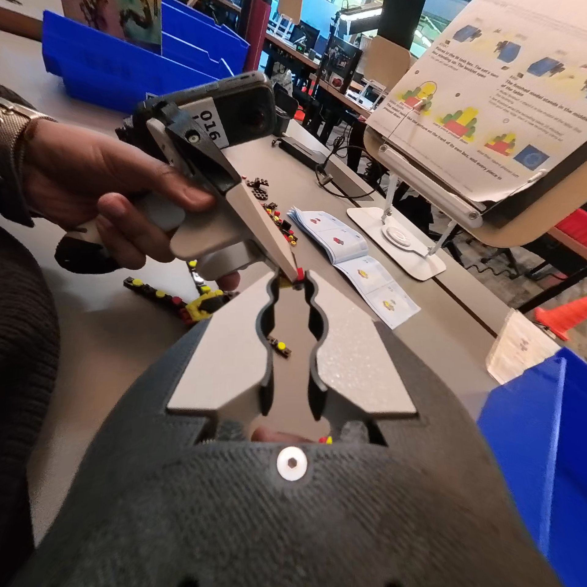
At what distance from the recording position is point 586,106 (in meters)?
0.318

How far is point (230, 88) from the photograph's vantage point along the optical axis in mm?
190

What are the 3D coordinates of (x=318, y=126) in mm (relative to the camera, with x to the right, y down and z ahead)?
(252, -1691, 2488)

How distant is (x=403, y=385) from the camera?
0.070 meters

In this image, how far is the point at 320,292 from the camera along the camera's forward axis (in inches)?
4.40

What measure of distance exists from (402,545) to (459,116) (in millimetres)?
527

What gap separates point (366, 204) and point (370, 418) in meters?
0.643

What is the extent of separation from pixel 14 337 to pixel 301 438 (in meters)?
0.196

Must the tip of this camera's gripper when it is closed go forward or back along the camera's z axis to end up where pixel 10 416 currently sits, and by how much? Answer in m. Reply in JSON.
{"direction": "back", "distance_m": 0.028}

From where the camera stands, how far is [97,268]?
17.7 centimetres

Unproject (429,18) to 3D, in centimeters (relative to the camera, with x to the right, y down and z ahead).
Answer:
(260.8, -528.3, 473.6)

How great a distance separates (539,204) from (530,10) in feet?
0.944

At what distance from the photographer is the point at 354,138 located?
201.4cm

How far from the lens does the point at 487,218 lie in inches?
14.47

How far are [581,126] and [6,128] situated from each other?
576 mm

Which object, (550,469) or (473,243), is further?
(473,243)

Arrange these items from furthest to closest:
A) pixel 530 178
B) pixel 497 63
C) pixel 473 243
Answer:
pixel 473 243 > pixel 497 63 > pixel 530 178

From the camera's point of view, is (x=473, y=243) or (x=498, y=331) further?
(x=473, y=243)

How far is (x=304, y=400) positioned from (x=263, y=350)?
0.566 ft

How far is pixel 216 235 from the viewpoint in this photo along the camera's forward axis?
149 mm

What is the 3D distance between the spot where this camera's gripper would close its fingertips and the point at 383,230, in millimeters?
451

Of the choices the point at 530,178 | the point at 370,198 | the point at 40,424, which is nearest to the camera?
the point at 40,424

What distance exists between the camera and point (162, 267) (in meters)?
0.265

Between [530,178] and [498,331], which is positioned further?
[498,331]

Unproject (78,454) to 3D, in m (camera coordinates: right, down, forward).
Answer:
(-0.133, 0.099, 0.153)

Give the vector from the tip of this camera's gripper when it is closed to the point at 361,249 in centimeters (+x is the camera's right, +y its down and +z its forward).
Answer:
(12.1, -6.4, 28.9)

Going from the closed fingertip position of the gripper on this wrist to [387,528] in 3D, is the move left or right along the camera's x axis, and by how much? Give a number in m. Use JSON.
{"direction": "right", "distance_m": 0.016}
